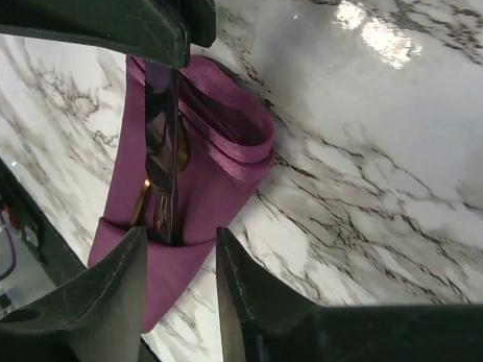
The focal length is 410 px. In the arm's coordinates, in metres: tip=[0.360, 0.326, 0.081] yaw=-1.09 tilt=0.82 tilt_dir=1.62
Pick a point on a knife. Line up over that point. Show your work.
Knife: pixel (162, 143)
Going straight down, the gripper lands at: (266, 180)
Gap right in the picture ≈ -0.029 m
Gap up in the picture ≈ 0.021 m
Picture right, in the arm's axes = (cos(yaw), sin(yaw)) = (cos(-1.09), sin(-1.09)) = (0.462, -0.887)
Picture up, in the arm's axes = (-sin(yaw), cos(yaw)) = (0.887, 0.462)
Move = gap right × picture right + gap up × picture up = -0.029 × (0.462, -0.887) + 0.021 × (0.887, 0.462) = (0.005, 0.035) m
Goal = tip + move = (0.360, 0.326) + (0.005, 0.035) = (0.365, 0.361) m
Distance to move = √(0.005² + 0.035²) = 0.035 m
Already lined up (within 0.02 m)? 0.035 ≥ 0.02, so no
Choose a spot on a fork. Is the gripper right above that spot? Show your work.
Fork: pixel (141, 202)
Going straight down, the gripper lands at: (266, 180)
Gap right in the picture ≈ -0.089 m
Gap up in the picture ≈ -0.054 m
Picture right, in the arm's axes = (cos(yaw), sin(yaw)) = (cos(-1.09), sin(-1.09)) = (0.462, -0.887)
Picture up, in the arm's axes = (-sin(yaw), cos(yaw)) = (0.887, 0.462)
Move = gap right × picture right + gap up × picture up = -0.089 × (0.462, -0.887) + (-0.054) × (0.887, 0.462) = (-0.089, 0.054) m
Goal = tip + move = (0.360, 0.326) + (-0.089, 0.054) = (0.271, 0.380) m
Distance to move = √((-0.089)² + 0.054²) = 0.104 m
Lined up (within 0.02 m)? 0.104 ≥ 0.02, so no
